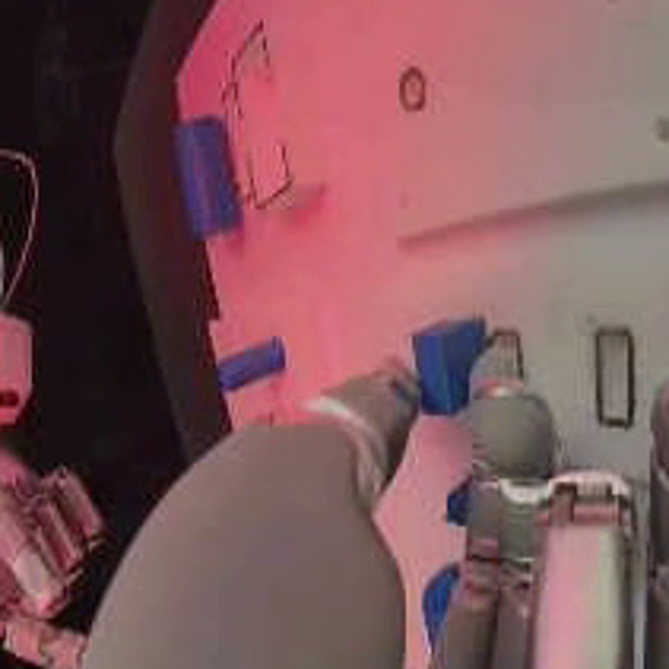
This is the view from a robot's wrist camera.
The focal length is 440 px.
Operator: Give me the direct distance from point (296, 302) to point (451, 131).
[A] 12.7 cm [B] 6.9 cm
Robot: A
Operator: Point (223, 258) vs point (214, 109): is the first one farther from the camera?
[A] Yes [B] No
Robot: A
Operator: Say whether point (480, 115) sits closer to the lens than point (645, 175) does.
[A] No [B] Yes
Robot: A
Operator: Work out how far point (296, 302) is from the camera's viewpoint.
[A] 13.4 cm [B] 24.0 cm
Robot: B
Operator: Point (451, 131) — depth?
[A] 7.6 cm [B] 13.4 cm
Robot: B
